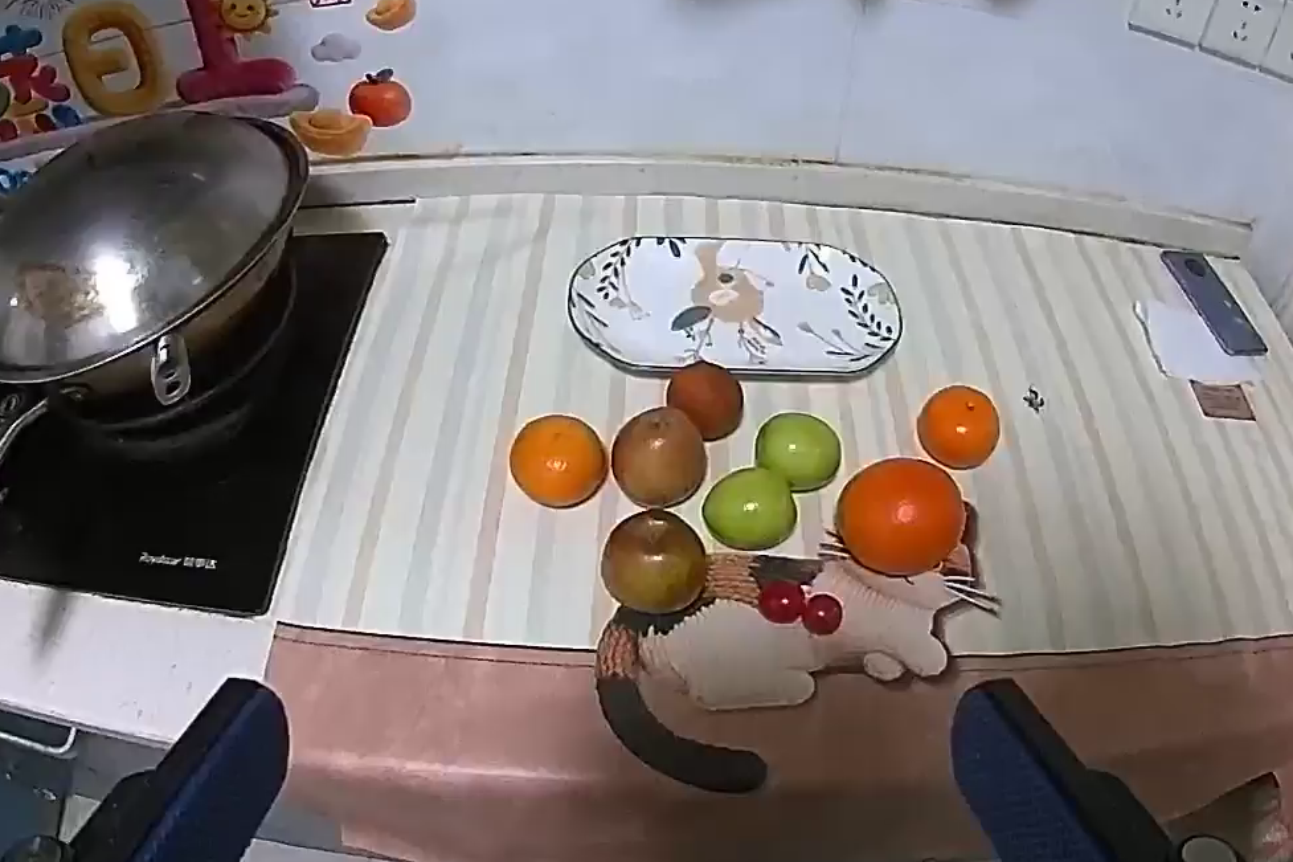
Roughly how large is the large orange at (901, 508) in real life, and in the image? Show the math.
Physical span ≈ 7.5 cm
Endpoints: (901, 458), (901, 575)
Span in the image = 575 - 458 = 117 px
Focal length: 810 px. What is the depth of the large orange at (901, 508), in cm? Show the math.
Distance from the camera = focal length * physical span / span in the image = 810 * 7.5 / 117 = 51.9 cm
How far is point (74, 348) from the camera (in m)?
0.431
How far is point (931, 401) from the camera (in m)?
0.574
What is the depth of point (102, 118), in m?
0.683
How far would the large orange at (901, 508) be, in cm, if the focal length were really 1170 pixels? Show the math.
Distance from the camera = focal length * physical span / span in the image = 1170 * 7.5 / 117 = 75.0 cm
